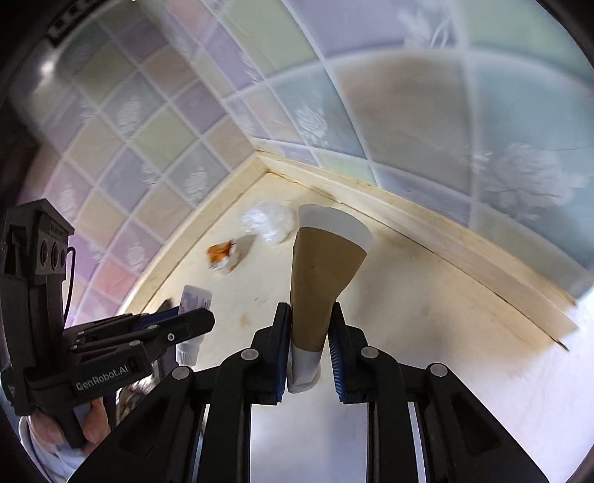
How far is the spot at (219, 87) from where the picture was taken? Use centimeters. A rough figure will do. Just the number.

29

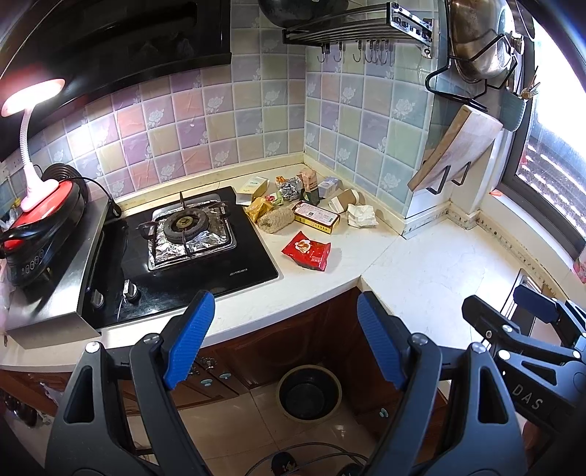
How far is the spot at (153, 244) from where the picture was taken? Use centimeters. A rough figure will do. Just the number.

54

